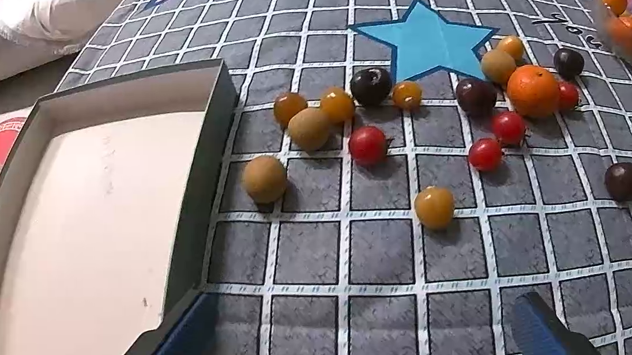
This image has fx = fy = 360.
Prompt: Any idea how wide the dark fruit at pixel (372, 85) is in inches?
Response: 1.1

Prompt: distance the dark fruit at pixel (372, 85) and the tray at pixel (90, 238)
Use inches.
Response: 8.5

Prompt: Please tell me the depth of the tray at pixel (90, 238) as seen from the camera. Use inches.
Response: 7.3

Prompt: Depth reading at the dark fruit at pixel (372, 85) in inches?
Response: 8.7

